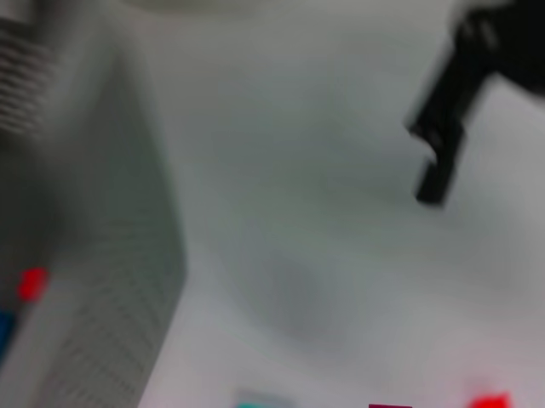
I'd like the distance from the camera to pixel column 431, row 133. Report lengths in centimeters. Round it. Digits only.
19
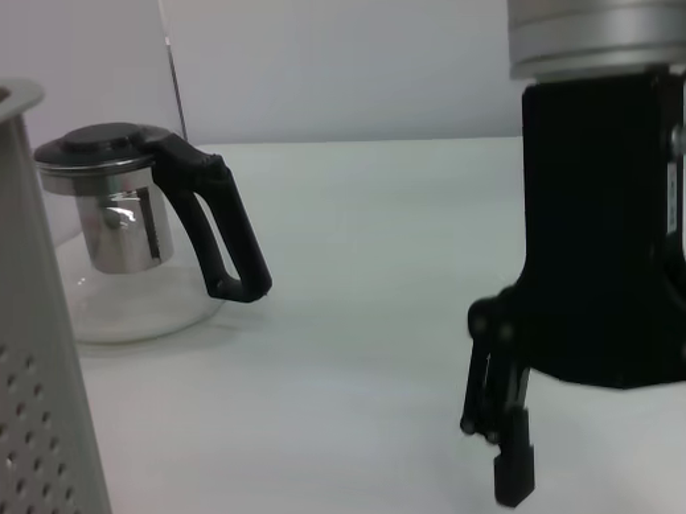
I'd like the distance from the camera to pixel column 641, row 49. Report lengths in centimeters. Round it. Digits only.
22
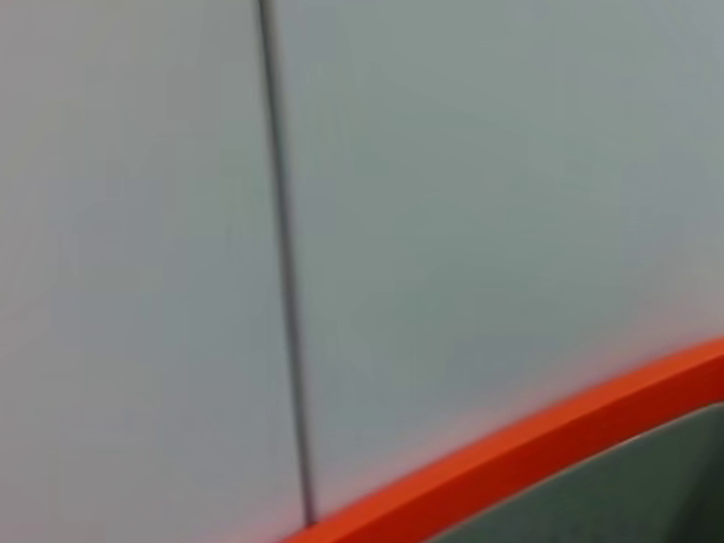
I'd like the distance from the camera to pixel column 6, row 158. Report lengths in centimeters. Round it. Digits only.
23
